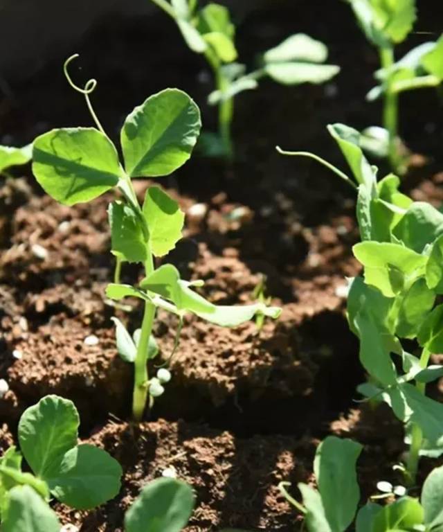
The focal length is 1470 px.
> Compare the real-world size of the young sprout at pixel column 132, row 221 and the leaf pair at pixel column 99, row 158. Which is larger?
The young sprout
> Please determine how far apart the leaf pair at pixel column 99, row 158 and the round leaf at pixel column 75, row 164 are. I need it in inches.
0.4 inches
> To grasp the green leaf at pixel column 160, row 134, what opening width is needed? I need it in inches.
1.0 inches
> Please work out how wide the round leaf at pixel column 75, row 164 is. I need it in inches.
1.1 inches
